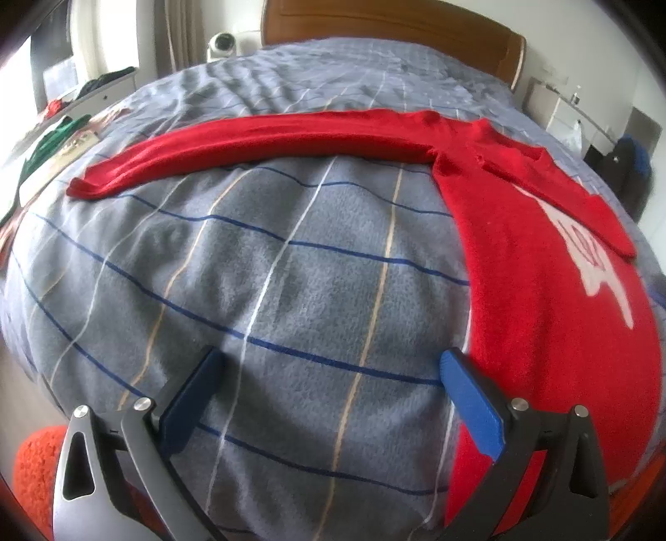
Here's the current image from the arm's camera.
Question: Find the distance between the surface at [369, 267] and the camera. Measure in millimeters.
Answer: 109 millimeters.

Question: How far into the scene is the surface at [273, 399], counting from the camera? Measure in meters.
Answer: 0.080 meters.

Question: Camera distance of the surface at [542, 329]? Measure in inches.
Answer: 3.6 inches.

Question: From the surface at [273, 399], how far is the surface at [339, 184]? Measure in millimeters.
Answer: 115 millimeters.

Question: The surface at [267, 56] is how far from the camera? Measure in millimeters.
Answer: 654 millimeters.

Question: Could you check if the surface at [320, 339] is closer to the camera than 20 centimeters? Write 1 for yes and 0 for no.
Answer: 1

